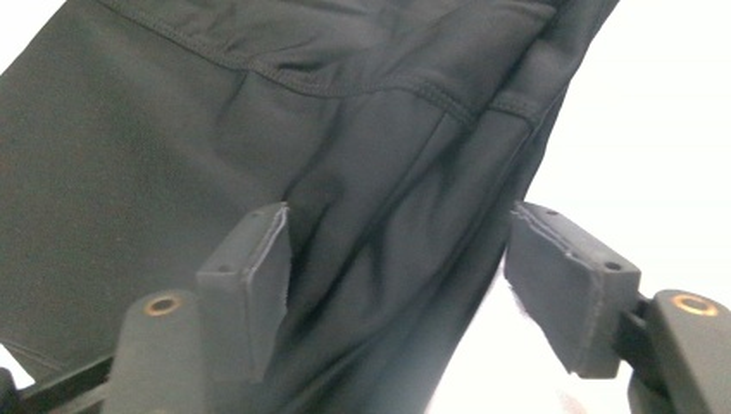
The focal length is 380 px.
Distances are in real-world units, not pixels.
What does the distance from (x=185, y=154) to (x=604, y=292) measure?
0.16 m

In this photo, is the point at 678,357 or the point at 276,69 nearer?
the point at 678,357

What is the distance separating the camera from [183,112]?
0.17m

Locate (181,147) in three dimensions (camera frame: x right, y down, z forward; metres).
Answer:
(-0.082, -0.026, 0.168)

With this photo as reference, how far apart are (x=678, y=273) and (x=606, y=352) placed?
0.234 feet

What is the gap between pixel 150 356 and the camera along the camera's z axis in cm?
5.6

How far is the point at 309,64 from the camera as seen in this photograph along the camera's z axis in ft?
0.57

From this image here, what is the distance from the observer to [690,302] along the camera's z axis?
0.217 ft

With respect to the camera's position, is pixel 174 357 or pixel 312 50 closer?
pixel 174 357

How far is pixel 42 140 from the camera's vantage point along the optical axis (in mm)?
176

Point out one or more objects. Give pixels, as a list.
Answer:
- garment [362, 173]

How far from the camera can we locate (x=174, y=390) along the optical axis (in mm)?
51

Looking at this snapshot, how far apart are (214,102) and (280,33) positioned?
0.04m

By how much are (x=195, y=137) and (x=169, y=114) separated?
19mm

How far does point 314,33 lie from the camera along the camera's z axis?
17.5cm

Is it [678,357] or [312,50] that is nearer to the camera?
[678,357]

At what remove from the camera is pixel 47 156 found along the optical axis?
17.5cm

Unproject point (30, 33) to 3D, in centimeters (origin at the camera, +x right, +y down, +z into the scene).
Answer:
(-17.1, -8.8, 19.0)
